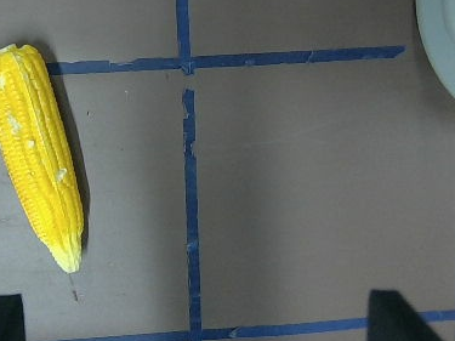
The distance separating the corn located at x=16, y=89 from the fingertips is 27.9 centimetres.
